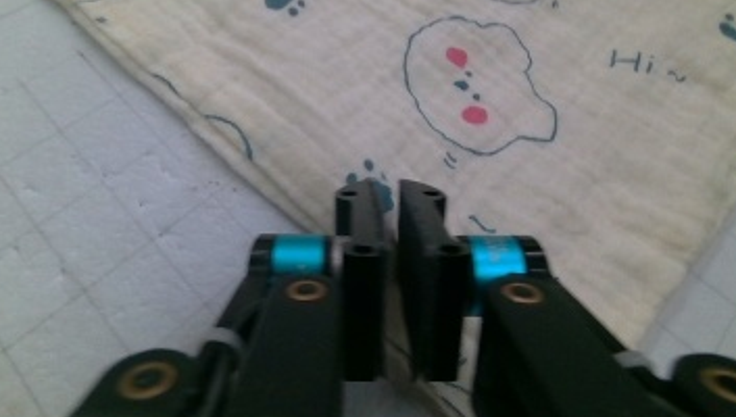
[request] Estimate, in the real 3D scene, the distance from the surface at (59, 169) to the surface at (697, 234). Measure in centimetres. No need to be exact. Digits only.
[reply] 18
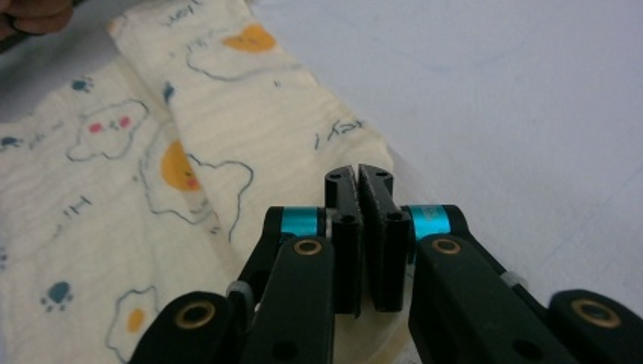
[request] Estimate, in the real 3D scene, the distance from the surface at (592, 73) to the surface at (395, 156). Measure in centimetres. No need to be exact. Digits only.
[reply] 9
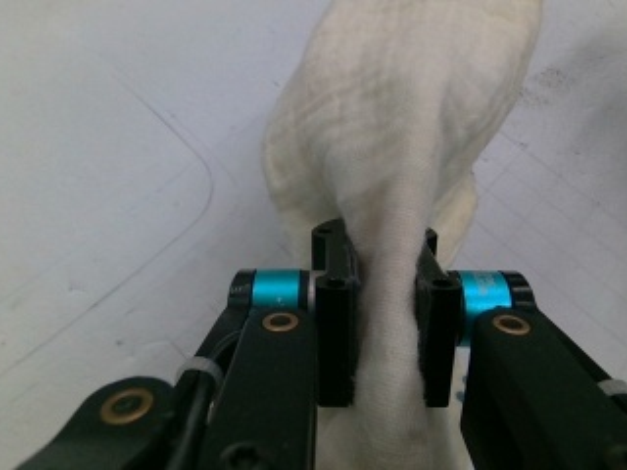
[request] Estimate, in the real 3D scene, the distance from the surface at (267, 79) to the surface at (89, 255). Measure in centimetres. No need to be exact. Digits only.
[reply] 13
